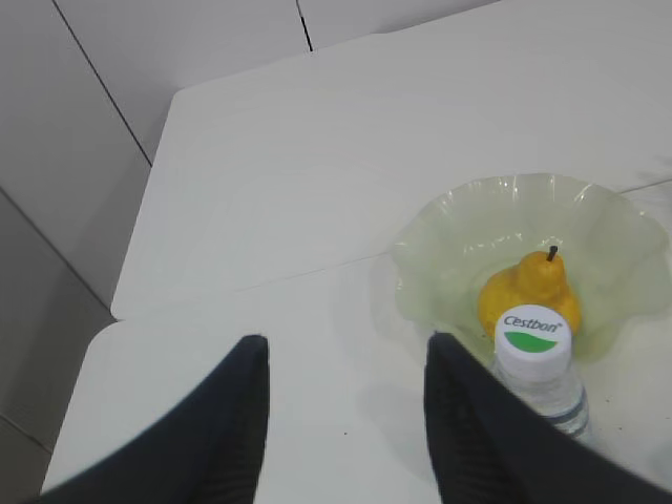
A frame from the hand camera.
How much does the wrist need to advance for the fingertips to be even with the plate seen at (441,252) (millimetres)? Roughly is fine.
Answer: 350 mm
Looking at the image, is the pear situated on the gripper's left or right?
Answer: Right
Depth reading at the pear (millimetres)? Roughly is fine.
Answer: 380 mm
Need the left-right offset of the plate wrt the fingertips. In millimetres, please. Roughly is fine.
Answer: Right 95 mm
